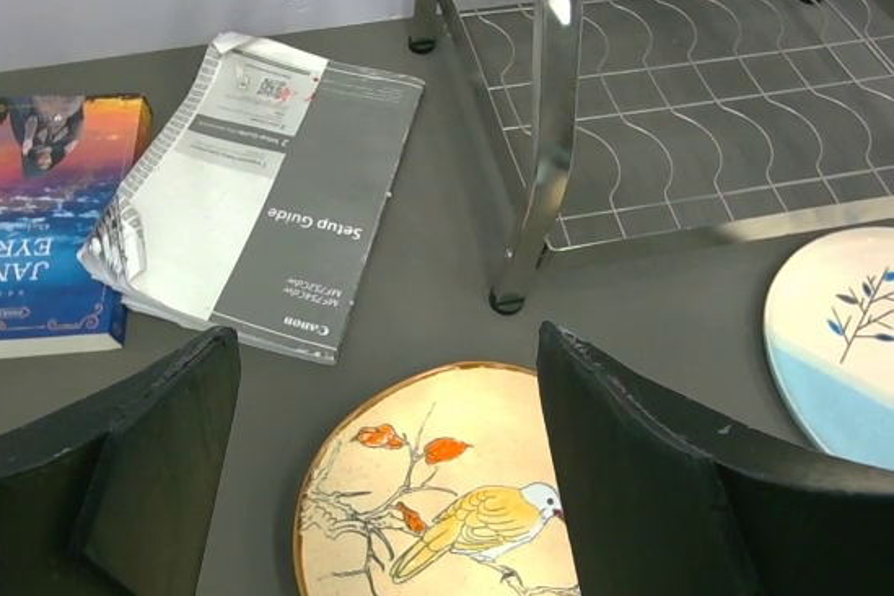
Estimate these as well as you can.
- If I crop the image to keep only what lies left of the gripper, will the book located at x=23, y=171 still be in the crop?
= yes
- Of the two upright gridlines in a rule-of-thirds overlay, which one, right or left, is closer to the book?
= left
